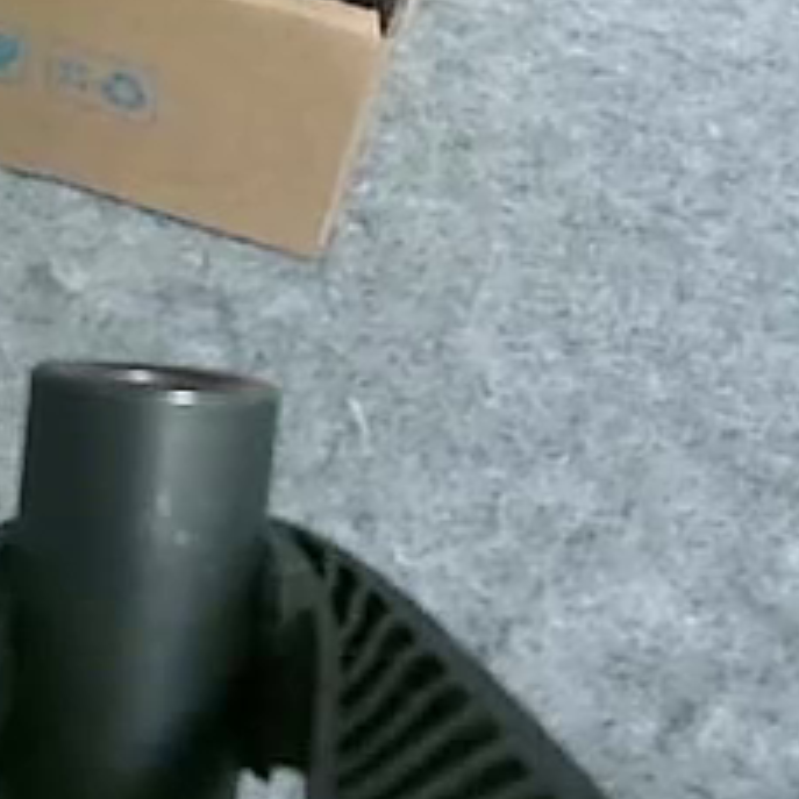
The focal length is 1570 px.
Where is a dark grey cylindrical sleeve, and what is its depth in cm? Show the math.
Position in the image: (144, 441)
Opposite edges: (22, 614), (247, 638)
Apparent size = √((247 − 22)² + (638 − 614)²) = 226 px
Physical size ≈ 1.7 cm
Depth = focal length × physical size ÷ apparent size = 1570 × 1.7 ÷ 226 = 11.8 cm
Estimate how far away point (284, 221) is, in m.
0.267
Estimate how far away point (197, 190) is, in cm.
26.8
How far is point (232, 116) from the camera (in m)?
0.254
